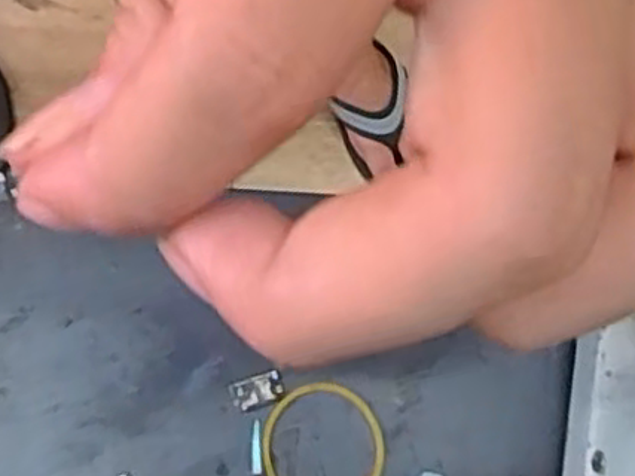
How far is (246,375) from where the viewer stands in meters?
0.22

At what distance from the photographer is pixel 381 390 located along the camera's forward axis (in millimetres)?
220

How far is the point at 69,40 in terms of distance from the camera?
110.8cm

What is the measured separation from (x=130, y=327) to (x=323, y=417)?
5.1 centimetres

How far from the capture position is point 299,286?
0.11 meters

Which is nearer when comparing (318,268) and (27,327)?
(318,268)

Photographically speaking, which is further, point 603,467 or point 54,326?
point 54,326

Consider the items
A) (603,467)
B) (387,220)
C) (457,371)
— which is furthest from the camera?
(457,371)

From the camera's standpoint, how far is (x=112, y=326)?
22.7 centimetres

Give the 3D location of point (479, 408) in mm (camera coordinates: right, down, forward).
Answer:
(37, 39, 218)

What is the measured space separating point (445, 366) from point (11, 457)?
0.10 meters

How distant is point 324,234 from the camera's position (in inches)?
4.39

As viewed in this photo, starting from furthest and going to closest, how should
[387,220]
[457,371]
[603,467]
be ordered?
1. [457,371]
2. [603,467]
3. [387,220]

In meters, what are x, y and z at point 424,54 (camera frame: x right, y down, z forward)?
(0.013, -0.022, 0.113)

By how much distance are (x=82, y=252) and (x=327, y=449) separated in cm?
7.6

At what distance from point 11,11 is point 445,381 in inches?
42.26

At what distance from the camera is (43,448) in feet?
0.71

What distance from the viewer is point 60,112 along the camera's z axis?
141mm

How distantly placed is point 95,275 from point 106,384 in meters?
0.03

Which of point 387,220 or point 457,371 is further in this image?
point 457,371

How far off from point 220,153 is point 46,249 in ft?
0.42

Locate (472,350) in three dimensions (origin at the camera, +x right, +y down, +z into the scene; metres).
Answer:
(0.036, 0.026, 0.221)

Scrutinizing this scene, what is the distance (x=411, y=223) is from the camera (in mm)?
104
